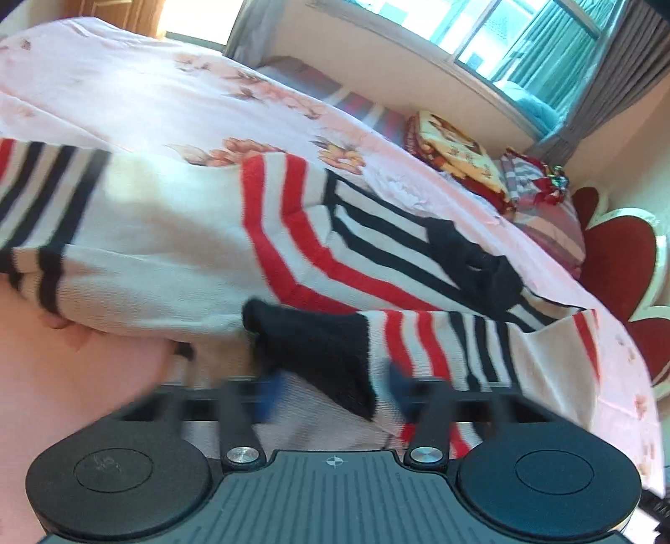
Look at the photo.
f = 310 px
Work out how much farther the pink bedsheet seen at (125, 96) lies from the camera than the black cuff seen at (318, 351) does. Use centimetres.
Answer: 9.6 cm.
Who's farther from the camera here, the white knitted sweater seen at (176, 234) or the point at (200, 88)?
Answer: The point at (200, 88).
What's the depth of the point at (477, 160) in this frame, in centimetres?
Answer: 123.8 cm.
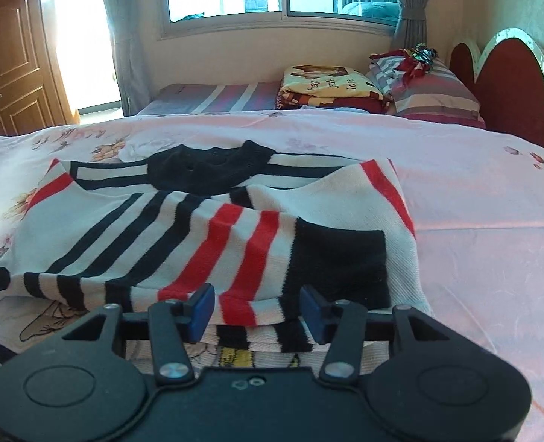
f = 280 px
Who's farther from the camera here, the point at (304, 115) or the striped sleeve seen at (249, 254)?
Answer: The point at (304, 115).
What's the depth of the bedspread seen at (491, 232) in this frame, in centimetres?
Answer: 23.5 cm.
